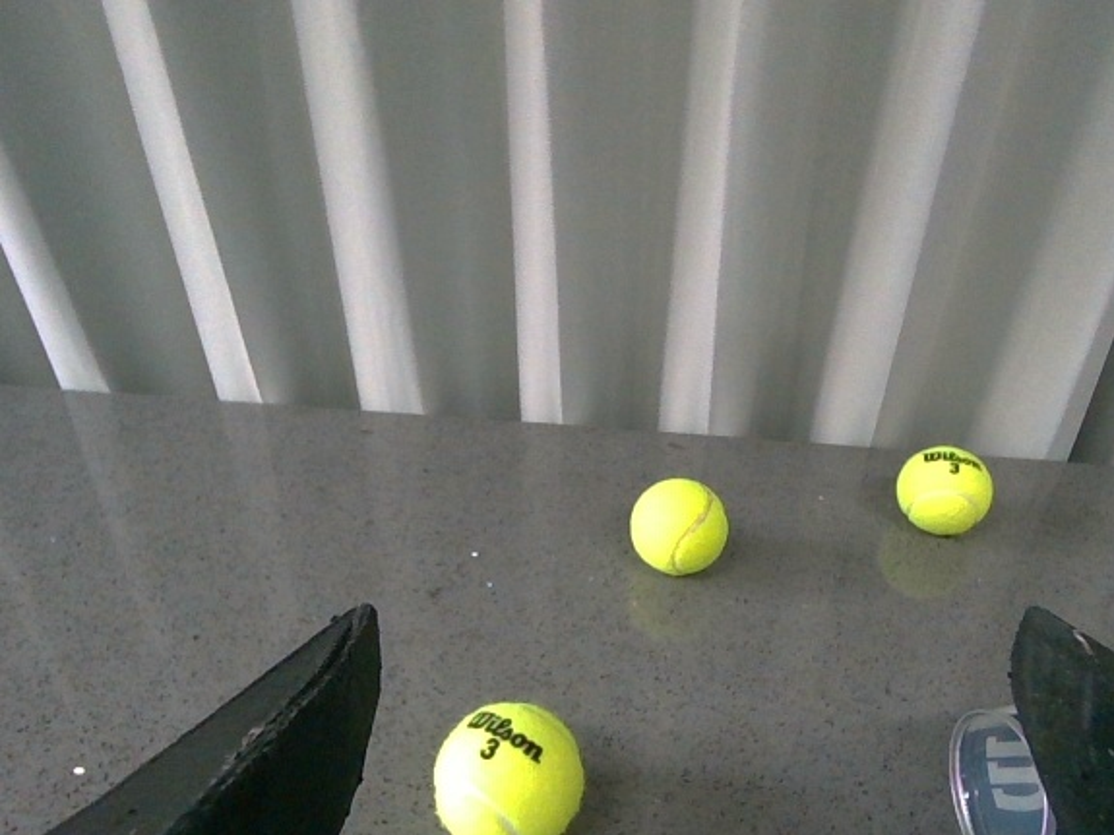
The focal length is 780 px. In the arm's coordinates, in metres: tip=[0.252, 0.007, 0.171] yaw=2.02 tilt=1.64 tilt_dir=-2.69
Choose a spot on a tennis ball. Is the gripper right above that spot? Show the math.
Tennis ball: at (510, 779)
Where the gripper would land: below the picture
Gap right in the picture ~ -0.050 m
Gap up in the picture ~ 0.156 m
Picture right, in the arm's axes = (cos(yaw), sin(yaw)) = (cos(2.02), sin(2.02)) = (-0.434, 0.901)
Picture up, in the arm's axes = (-sin(yaw), cos(yaw)) = (-0.901, -0.434)
Move = gap right * picture right + gap up * picture up = -0.050 * (-0.434, 0.901) + 0.156 * (-0.901, -0.434) = (-0.119, -0.113) m
Target = tip + move = (0.252, 0.007) + (-0.119, -0.113) = (0.133, -0.106) m
Distance to move = sqrt((-0.119)**2 + (-0.113)**2) = 0.164 m
Lined up (within 0.02 m)? 0.164 >= 0.02, so no
